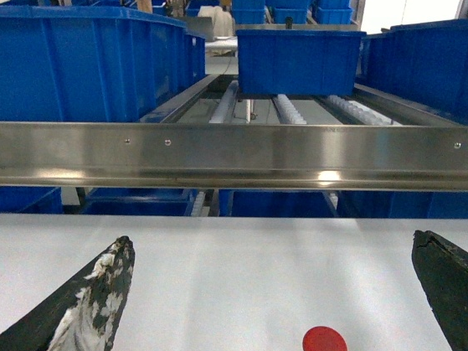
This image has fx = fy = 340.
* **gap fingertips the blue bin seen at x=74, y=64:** 44.2 centimeters
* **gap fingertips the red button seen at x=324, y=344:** 23.7 centimeters
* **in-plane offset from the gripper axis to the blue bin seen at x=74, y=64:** 23.1 centimeters left, then 3.5 centimeters down
